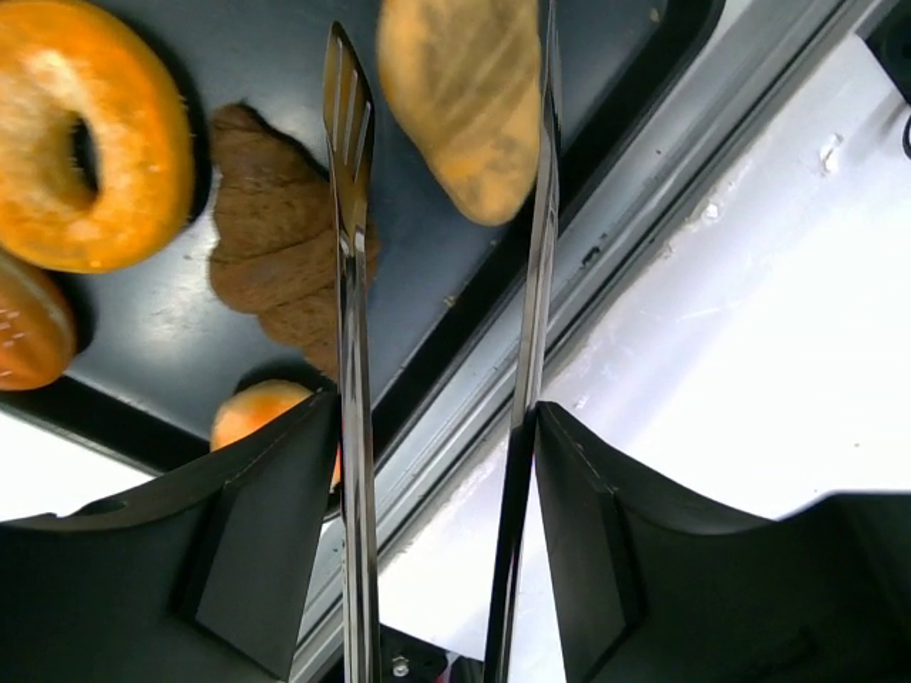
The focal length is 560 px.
To get the bagel at (x=36, y=316) out of the picture by the shortest sideways route, do I slide it right or left? -> left
Discarding the one that sits lower in the picture, which of the bagel at (x=36, y=316) or the orange donut at (x=74, y=64) is kept? -> the orange donut
Scanning the photo bottom row first and moving up, which gets encountered later, the bagel at (x=36, y=316) or the orange donut at (x=74, y=64)? -> the orange donut
Would the test x < width / 2 evaluate to true for the bagel at (x=36, y=316)? -> yes
